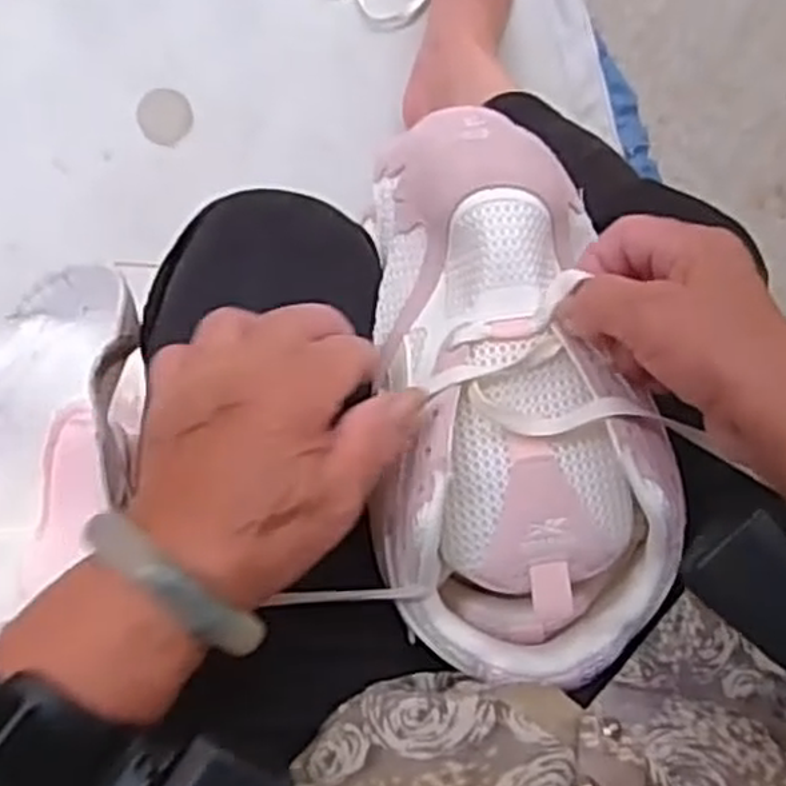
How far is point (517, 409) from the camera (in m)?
0.352
